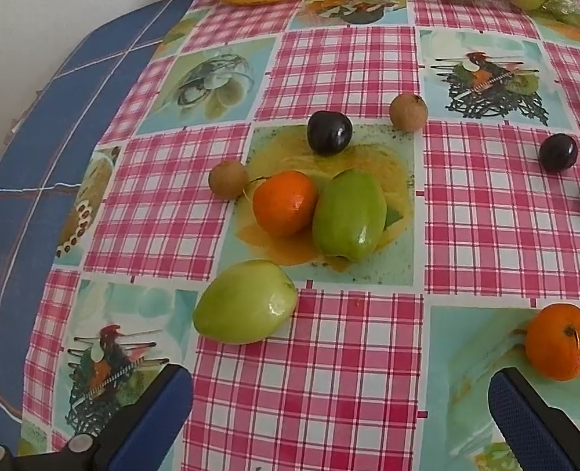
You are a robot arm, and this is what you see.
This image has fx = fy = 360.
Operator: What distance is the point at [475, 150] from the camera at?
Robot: 0.201 meters
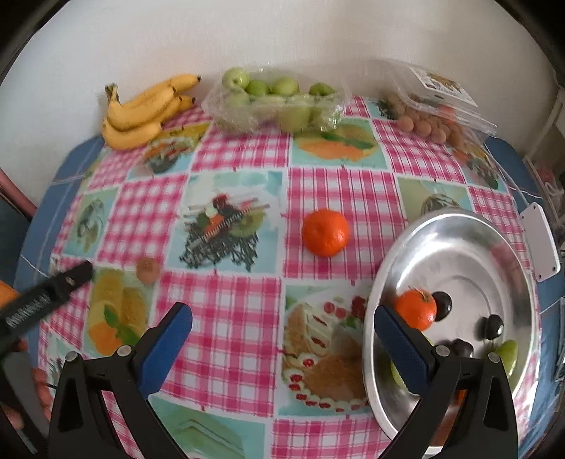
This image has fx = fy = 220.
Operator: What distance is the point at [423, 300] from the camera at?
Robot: 0.134 meters
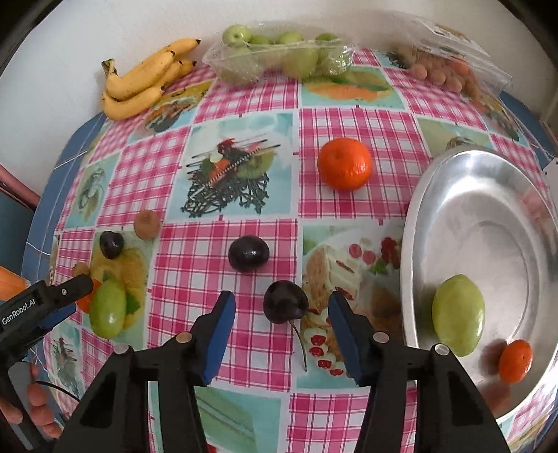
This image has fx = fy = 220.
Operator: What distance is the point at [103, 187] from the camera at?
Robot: 0.226 meters
